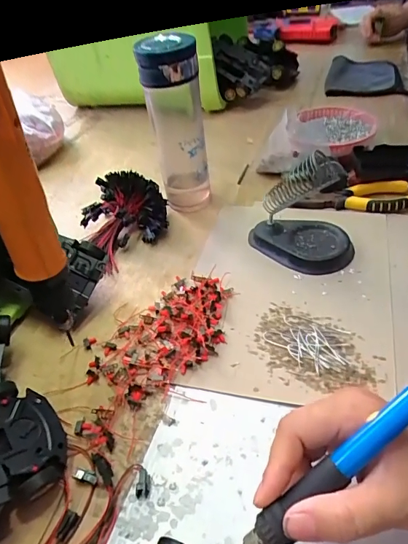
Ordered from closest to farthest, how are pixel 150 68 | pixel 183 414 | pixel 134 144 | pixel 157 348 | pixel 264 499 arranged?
pixel 264 499 < pixel 183 414 < pixel 157 348 < pixel 150 68 < pixel 134 144

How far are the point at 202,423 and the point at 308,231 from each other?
0.255 metres

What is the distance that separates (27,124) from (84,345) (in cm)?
45.6

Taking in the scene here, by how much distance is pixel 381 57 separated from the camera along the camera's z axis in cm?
90.7

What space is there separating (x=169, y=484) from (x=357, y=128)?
54.8cm

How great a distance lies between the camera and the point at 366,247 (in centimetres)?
47.7

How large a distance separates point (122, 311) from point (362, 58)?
788mm

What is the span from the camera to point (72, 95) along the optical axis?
92.7cm

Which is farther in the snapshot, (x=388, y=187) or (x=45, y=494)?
(x=388, y=187)

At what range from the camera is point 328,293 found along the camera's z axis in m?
0.423

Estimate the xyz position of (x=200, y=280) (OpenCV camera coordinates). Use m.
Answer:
(-0.004, 0.009, 0.450)

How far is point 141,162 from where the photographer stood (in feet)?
2.198

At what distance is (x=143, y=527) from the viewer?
0.284 metres

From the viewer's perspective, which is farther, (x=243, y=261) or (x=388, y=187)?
(x=388, y=187)

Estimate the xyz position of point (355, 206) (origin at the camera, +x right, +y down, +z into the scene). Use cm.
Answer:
(19.1, -8.2, 51.8)

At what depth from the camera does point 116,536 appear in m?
0.282

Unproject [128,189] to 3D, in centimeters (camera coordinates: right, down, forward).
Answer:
(-9.6, -10.5, 52.5)

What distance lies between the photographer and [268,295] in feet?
1.409

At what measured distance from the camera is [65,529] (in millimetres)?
288

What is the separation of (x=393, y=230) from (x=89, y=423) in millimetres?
398

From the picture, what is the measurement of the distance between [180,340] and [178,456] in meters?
0.103

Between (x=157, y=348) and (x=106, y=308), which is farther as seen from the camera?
(x=106, y=308)

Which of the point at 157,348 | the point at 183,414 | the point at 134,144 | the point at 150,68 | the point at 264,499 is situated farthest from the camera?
the point at 134,144
